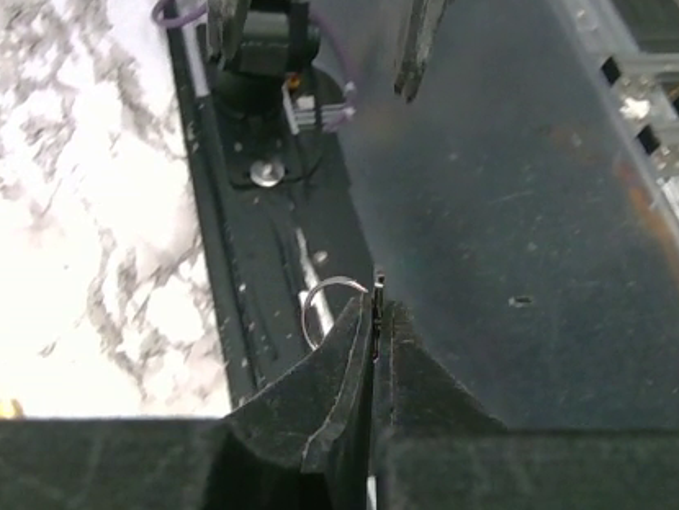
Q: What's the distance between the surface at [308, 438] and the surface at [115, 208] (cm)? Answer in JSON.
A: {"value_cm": 53}
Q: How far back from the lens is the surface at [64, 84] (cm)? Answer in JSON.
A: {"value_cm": 61}
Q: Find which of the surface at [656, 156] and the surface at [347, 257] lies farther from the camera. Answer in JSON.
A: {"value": "surface at [656, 156]"}
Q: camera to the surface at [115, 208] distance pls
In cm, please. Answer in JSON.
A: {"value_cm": 56}
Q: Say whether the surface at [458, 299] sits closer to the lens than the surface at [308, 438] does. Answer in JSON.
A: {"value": false}
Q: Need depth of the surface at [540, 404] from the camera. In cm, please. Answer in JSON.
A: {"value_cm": 56}
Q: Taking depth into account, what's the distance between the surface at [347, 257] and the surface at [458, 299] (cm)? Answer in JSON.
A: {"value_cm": 11}
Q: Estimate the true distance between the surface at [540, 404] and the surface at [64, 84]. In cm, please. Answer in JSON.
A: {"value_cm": 52}
